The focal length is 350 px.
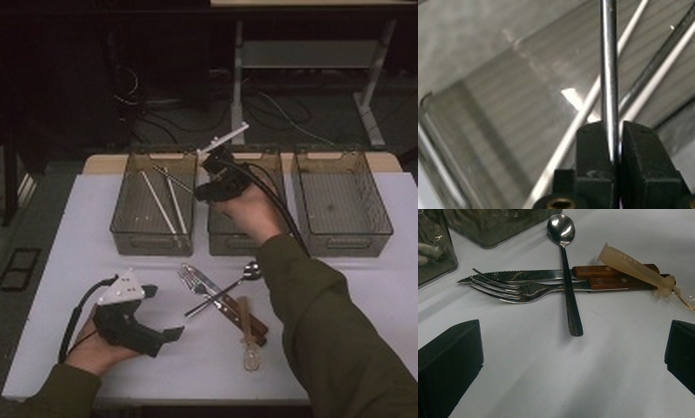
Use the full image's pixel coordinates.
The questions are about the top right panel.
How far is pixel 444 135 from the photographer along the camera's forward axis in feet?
0.845

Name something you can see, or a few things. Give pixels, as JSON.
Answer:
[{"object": "thin metal stick", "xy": [607, 28]}]

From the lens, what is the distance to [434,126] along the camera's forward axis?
263 millimetres

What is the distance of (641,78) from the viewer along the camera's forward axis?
0.259 m

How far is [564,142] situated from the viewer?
239 mm

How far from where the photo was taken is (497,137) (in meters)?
0.251

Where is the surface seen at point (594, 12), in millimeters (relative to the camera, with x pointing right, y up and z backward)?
(33, 78, -298)

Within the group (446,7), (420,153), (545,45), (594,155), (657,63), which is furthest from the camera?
(545,45)

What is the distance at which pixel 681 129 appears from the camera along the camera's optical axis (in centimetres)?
18.8

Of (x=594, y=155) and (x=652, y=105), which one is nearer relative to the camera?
(x=594, y=155)

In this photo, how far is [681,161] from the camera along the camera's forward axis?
8.84 inches

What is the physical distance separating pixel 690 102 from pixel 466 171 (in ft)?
0.511

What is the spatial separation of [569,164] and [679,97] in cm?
9.4

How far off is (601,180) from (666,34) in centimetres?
23.3

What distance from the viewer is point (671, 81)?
256 millimetres

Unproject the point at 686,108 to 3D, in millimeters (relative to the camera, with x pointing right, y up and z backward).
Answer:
(62, -2, -162)

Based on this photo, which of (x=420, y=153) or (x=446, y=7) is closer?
(x=420, y=153)

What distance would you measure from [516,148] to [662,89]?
4.49 inches
